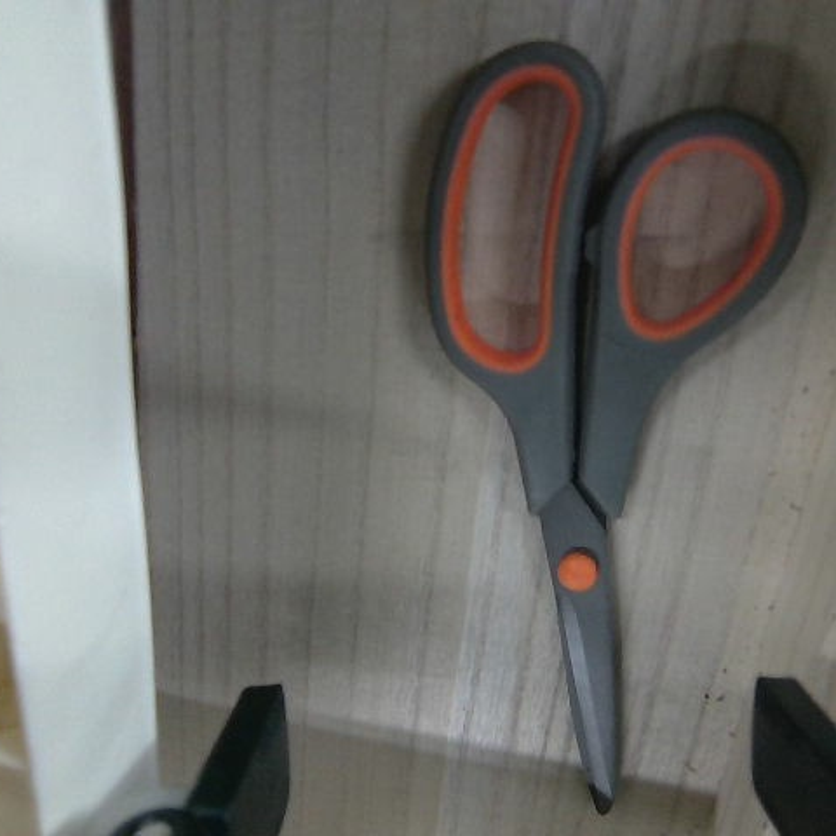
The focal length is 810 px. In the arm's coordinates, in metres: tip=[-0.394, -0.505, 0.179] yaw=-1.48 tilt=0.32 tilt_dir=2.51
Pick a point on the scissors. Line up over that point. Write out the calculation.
Scissors: at (568, 469)
Spot straight below the gripper: (545, 567)
Offset right in the picture: about 0.006 m
Offset up in the picture: about 0.029 m
Picture right, in the arm's axes = (cos(yaw), sin(yaw)) = (cos(-1.48), sin(-1.48)) = (0.091, -0.996)
Picture up, in the arm's axes = (-sin(yaw), cos(yaw)) = (0.996, 0.091)
Move = offset right * picture right + offset up * picture up = 0.006 * (0.091, -0.996) + 0.029 * (0.996, 0.091) = (0.029, -0.003) m
Target = tip + move = (-0.394, -0.505) + (0.029, -0.003) = (-0.365, -0.508) m
Length of the move = sqrt(0.029^2 + (-0.003)^2) = 0.029 m
Lined up already (within 0.02 m)? 0.029 >= 0.02, so no
